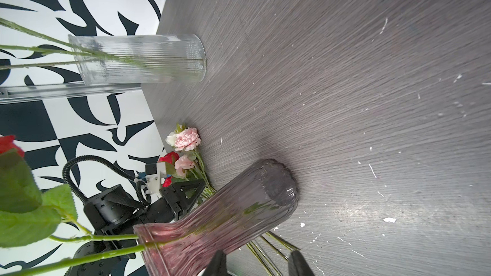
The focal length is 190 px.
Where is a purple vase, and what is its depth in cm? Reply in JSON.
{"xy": [201, 233], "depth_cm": 21.6}
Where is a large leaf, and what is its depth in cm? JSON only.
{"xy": [42, 216], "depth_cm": 16.0}
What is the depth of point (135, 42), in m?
0.324
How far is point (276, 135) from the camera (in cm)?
31.1
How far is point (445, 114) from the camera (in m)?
0.162
